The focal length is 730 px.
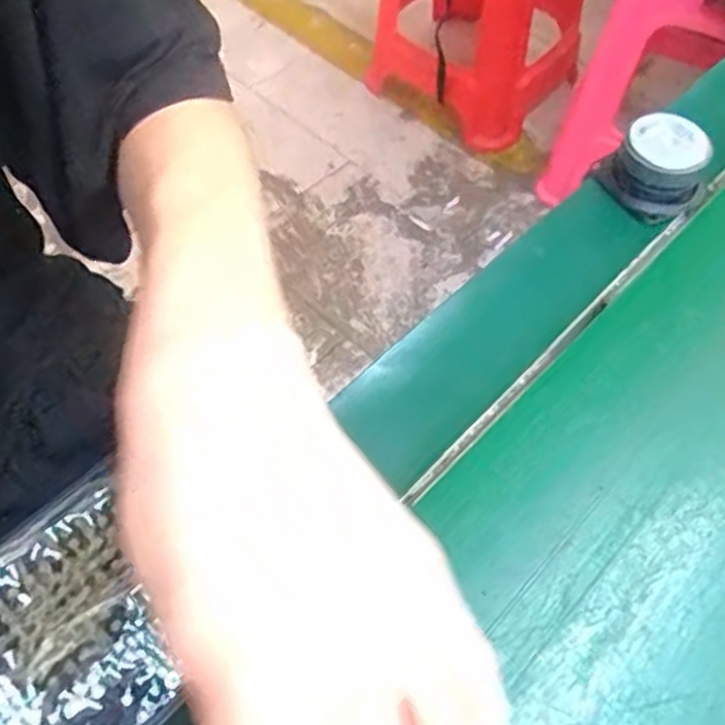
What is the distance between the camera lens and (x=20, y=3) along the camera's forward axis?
0.854ft

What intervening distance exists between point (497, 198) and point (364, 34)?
0.539 m

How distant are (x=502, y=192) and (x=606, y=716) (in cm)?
119.1

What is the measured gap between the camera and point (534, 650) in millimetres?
262

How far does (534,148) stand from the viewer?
142.3 cm

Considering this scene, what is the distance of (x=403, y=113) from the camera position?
4.699 ft

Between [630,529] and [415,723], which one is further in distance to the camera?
[630,529]

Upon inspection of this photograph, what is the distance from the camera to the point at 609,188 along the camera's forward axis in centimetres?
37.1

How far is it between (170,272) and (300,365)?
0.059m

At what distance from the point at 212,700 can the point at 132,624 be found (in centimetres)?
9.3

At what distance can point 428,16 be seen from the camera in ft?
4.987

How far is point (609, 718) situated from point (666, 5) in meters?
1.060

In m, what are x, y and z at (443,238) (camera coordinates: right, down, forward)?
(0.145, -0.221, 1.275)

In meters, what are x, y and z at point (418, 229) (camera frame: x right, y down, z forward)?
(0.103, -0.239, 1.292)

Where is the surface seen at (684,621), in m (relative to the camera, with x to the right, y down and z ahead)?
(0.119, 0.095, 0.267)

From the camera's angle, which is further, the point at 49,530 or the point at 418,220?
the point at 418,220

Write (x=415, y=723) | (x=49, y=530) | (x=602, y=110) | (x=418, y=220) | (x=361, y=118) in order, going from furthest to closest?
(x=361, y=118)
(x=418, y=220)
(x=602, y=110)
(x=49, y=530)
(x=415, y=723)

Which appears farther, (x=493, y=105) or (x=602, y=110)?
(x=493, y=105)

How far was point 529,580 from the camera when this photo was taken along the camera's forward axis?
0.274 m

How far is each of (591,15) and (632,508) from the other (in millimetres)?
1688

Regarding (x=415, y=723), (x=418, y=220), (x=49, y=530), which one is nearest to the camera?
(x=415, y=723)

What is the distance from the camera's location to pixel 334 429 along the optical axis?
0.733 ft

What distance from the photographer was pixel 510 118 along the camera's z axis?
1.378 m
